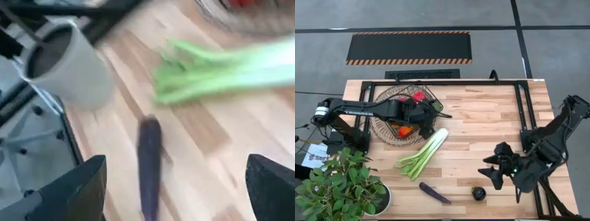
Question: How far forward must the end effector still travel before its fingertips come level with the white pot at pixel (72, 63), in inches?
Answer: Approximately 14.9 in.

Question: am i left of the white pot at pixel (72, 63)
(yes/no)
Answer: No.

